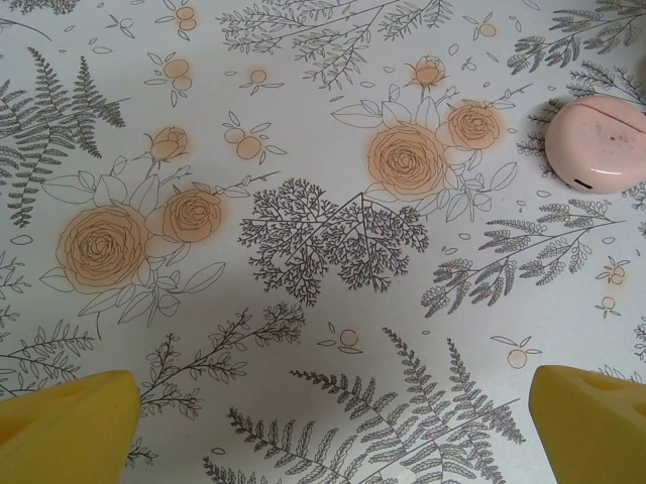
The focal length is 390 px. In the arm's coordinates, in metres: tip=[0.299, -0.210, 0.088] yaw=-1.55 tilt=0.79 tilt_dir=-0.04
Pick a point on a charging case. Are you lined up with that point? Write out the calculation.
Charging case: pixel (596, 146)
Spot straight below the gripper: (322, 384)
Gap right in the picture ~ 0.125 m
Gap up in the picture ~ 0.099 m
Picture right, in the arm's axes = (cos(yaw), sin(yaw)) = (cos(-1.55), sin(-1.55)) = (0.021, -1.000)
Picture up, in the arm's axes = (-sin(yaw), cos(yaw)) = (1.000, 0.021)
Move = gap right * picture right + gap up * picture up = 0.125 * (0.021, -1.000) + 0.099 * (1.000, 0.021) = (0.102, -0.123) m
Goal = tip + move = (0.299, -0.210) + (0.102, -0.123) = (0.401, -0.333) m
Distance to move = sqrt(0.102**2 + (-0.123)**2) = 0.160 m
Lined up (within 0.02 m)? 0.160 >= 0.02, so no
